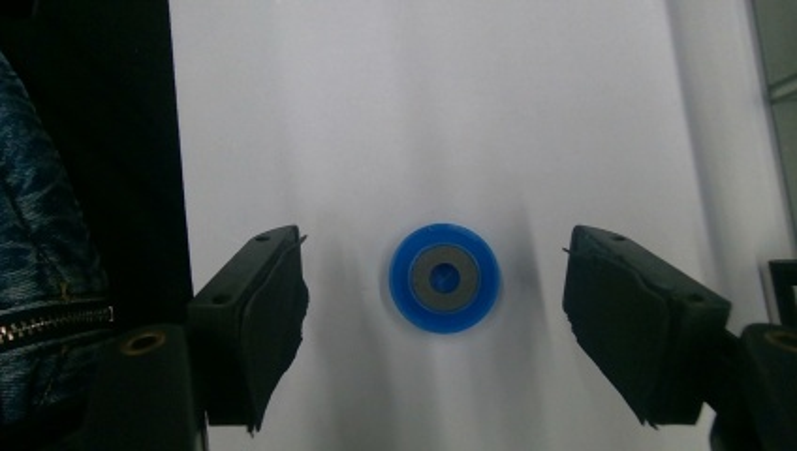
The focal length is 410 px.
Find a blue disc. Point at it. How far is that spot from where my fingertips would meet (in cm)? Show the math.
Where the fingertips would meet: at (430, 249), depth: about 11.2 cm
Blue disc: at (444, 267), depth: about 11.1 cm
Ahead = object depth - fingertip depth = 11.1 - 11.2 = -0.1 cm
Right of the fingertips: about 0.4 cm
Down from the fingertips: about 0.5 cm
Straight-line distance = sqrt(ahead^2 + right^2 + down^2) = sqrt((-0.1)^2 + 0.4^2 + 0.5^2) = 0.6 cm
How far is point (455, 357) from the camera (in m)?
0.115
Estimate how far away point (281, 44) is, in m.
0.121
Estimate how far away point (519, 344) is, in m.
0.115
